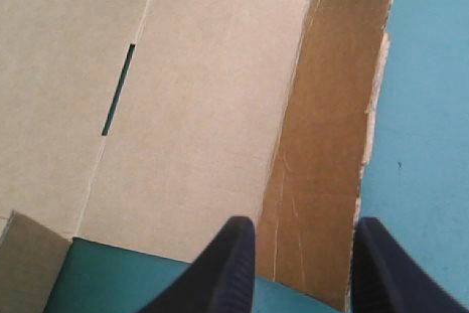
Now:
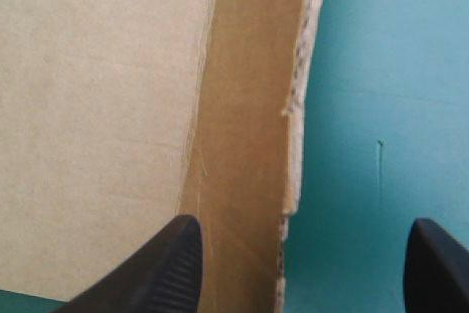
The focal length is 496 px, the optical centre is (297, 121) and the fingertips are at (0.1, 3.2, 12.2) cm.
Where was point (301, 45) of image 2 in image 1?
[376, 80]
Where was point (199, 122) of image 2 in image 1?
[282, 142]
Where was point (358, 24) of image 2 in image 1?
[388, 88]
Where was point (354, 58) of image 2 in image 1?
[385, 109]
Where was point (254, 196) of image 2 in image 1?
[337, 165]
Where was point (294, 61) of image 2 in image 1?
[372, 87]
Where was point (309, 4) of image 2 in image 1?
[380, 62]
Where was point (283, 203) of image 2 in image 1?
[363, 158]
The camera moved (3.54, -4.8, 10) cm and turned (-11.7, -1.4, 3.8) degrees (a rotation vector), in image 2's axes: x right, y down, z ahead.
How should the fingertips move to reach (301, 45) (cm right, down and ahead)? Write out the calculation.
In image 1: (376, 80)
Lens distortion: small
With the camera's turn undone = (376, 80) rotated by (11.7, 1.4, -3.8) degrees = (385, -31)
Disparity in x = 385 − 301 = 84 px
Pixels from centre = 385 − 297 = 88 px
Depth = (focal length × move right − pixels from centre × move ahead) / disparity = (496 × 3.54 − 88 × 10) / 84 = (1755.84 − 880) / 84 = 875.84 / 84 = 10.4 cm
Right of the camera = (x − centre x) × depth / focal length = (301 − 297) × 10.4 / 496 = 0.1 cm
Down from the camera = (y − centre y) × depth / focal length = (45 − 121) × 10.4 / 496 = -1.6 cm
Offset = (right, down, depth) − fingertips = (0.1, -1.6, 10.4) − (0.1, 3.2, 12.2) = (0.0, -4.8, -1.8) cm
Between the fingers? no
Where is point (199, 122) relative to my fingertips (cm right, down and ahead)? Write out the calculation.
In image 1: (282, 142)
Lens distortion: small
With the camera's turn undone = (282, 142) rotated by (11.7, 1.4, -3.8) degrees = (292, 41)
Disparity in x = 292 − 199 = 93 px
Pixels from centre = 292 − 297 = -5 px
Depth = (focal length × move right − pixels from centre × move ahead) / disparity = (496 × 3.54 − (-5) × 10) / 93 = (1755.84 − (-50)) / 93 = 1805.84 / 93 = 19.4 cm
Right of the camera = (x − centre x) × depth / focal length = (199 − 297) × 19.4 / 496 = -3.8 cm
Down from the camera = (y − centre y) × depth / focal length = (122 − 121) × 19.4 / 496 = 0.0 cm
Offset = (right, down, depth) − fingertips = (-3.8, 0.0, 19.4) − (0.1, 3.2, 12.2) = (-3.9, -3.2, 7.2) cm
Between the fingers? no
